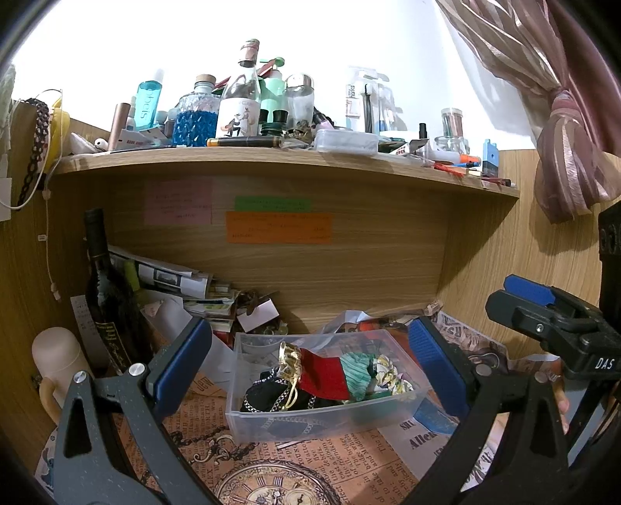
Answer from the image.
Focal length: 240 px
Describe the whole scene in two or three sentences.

A wooden corner unit has a curved upper shelf crowded with bottles, jars and other small items. Below it, a clear plastic container of colorful fabric pieces sits on a surface covered with printed paper, with a dark bottle to the left. Black gripper jaws with blue pads reach in from both sides, and a tied curtain hangs at the upper right.

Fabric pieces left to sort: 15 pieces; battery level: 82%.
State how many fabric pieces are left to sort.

15 pieces

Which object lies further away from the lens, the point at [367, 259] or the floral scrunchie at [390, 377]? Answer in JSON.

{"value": "point at [367, 259]"}

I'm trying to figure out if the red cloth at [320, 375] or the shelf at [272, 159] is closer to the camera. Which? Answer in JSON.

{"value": "shelf"}

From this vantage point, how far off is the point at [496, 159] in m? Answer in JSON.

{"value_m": 0.350}

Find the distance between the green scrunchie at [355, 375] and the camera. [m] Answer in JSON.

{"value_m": 0.272}

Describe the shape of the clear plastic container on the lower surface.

Rectangular with an open top

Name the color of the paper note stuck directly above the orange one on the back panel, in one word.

Green

